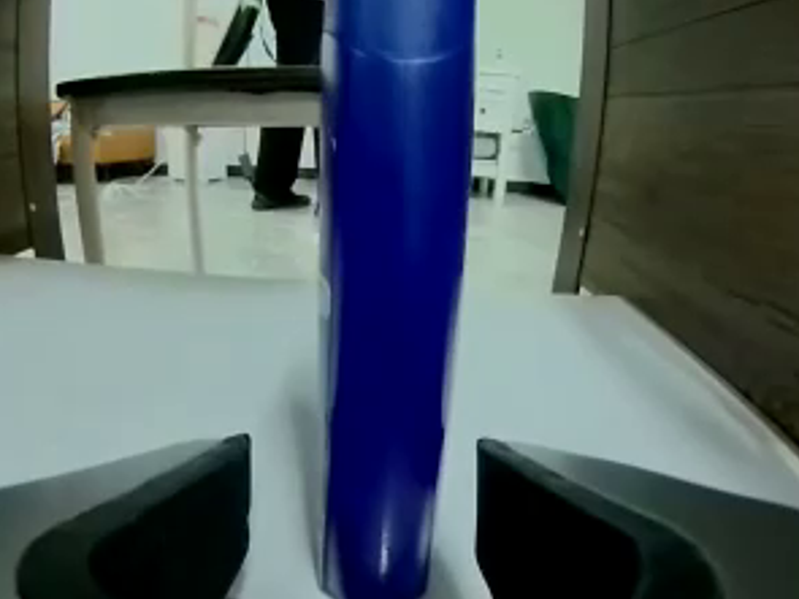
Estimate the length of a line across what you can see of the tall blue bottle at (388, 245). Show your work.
Actual span ≈ 2.9 cm
Endpoints: (323, 244), (461, 248)
Apparent span = √((461 − 323)² + (248 − 244)²) = 138 px
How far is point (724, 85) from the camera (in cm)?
21.6
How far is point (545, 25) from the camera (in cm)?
255.8
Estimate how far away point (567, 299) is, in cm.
33.9
